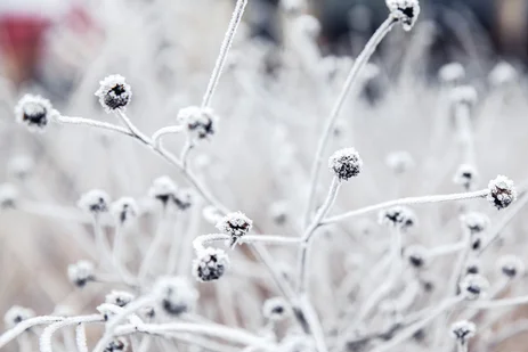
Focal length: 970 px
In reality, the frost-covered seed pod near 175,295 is 1.0 cm wide.
